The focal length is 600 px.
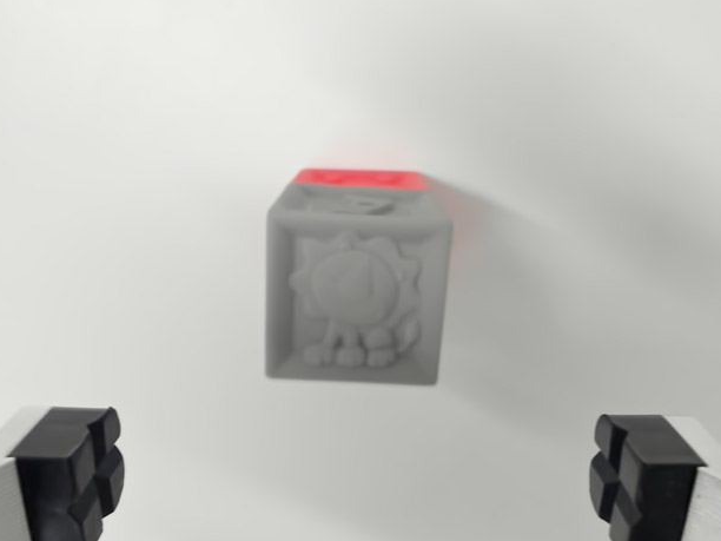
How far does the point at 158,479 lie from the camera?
0.319 meters

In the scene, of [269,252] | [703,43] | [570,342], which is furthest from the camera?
[570,342]

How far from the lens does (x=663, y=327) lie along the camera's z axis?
291 millimetres

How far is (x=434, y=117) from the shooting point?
26.6cm

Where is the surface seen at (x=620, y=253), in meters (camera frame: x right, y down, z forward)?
(0.123, -0.008, 0.281)

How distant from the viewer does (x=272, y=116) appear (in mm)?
268

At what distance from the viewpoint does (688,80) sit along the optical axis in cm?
26.0

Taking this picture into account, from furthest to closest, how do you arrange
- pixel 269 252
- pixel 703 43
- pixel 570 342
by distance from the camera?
pixel 570 342
pixel 703 43
pixel 269 252

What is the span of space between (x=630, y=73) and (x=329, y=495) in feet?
0.831

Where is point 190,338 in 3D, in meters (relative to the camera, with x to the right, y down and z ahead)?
(-0.084, 0.034, 0.297)

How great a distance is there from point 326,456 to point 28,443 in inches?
9.20

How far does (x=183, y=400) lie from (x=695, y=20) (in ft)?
0.967

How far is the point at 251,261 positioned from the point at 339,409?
0.089 metres

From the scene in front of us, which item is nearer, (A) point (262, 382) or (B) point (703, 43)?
(B) point (703, 43)

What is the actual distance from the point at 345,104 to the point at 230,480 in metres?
0.202

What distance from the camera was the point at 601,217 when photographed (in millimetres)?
277

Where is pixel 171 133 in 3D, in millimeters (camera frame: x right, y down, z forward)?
(-85, -61, 270)

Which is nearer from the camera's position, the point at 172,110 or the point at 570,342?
the point at 172,110

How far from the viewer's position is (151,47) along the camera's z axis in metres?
0.261

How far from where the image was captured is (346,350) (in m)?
0.183

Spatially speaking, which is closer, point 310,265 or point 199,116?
point 310,265

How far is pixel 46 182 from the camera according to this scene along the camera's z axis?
27.7 centimetres

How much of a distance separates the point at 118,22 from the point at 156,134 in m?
0.048
